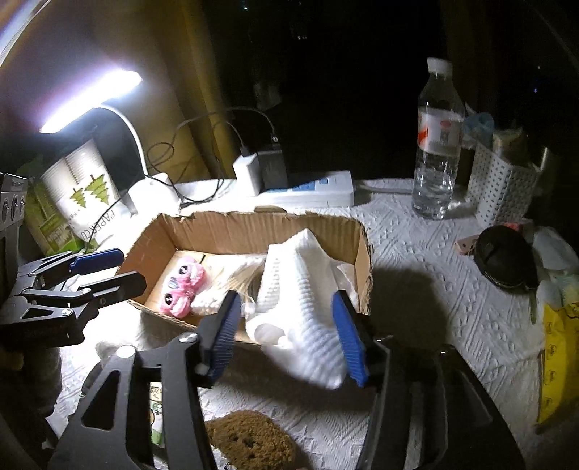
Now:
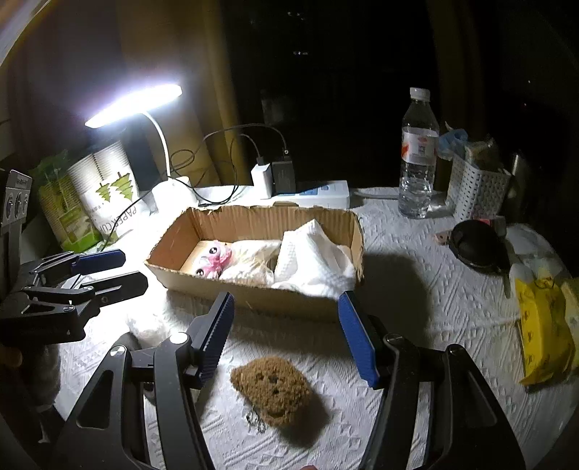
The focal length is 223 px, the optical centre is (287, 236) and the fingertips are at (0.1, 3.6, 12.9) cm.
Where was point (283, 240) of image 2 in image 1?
[268, 256]
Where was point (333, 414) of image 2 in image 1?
out of view
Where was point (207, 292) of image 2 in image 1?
[180, 320]
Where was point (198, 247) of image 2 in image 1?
[174, 260]
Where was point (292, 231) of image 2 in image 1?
[279, 244]
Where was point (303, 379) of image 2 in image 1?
[286, 441]
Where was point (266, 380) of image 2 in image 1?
[240, 443]
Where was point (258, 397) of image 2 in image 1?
[233, 459]
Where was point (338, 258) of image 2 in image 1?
[338, 281]
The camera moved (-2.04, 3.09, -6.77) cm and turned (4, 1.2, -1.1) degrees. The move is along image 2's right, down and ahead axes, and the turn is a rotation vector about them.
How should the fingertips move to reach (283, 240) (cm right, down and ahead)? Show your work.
Same point in image 1: (268, 256)
Lens distortion: small
With the camera's turn undone = (268, 256) rotated by (-4, -1.2, 1.1) degrees = (263, 271)
Parallax in y = 271 - 240 = 31 px
Pixels from centre = 271 - 236 = 35 px
Depth = (focal length · move down - pixels from centre · move ahead) / parallax = (223 · 3.09 - 35 · (-6.77)) / 31 = (689.07 - (-236.95)) / 31 = 926.02 / 31 = 29.9 cm
Right of the camera = (x - centre x) · depth / focal length = (283 - 287) · 29.9 / 223 = -0.5 cm
Down from the camera = (y - centre y) · depth / focal length = (240 - 236) · 29.9 / 223 = 0.5 cm
Offset = (right, down, depth) - fingertips = (-0.5, 0.5, 29.9) - (0.1, 3.6, 12.9) = (-0.6, -3.1, 17.0) cm
Between the fingers? no
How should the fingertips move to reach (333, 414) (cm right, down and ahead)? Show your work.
Same point in image 1: out of view, so can't triangulate
Estimated depth ≈ 15.0 cm
Right of the camera ≈ 4.2 cm
Down from the camera ≈ 16.2 cm
Offset = (right, down, depth) - fingertips = (4.2, 16.2, 15.0) - (0.1, 3.6, 12.9) = (4.1, 12.6, 2.1) cm
Between the fingers? no
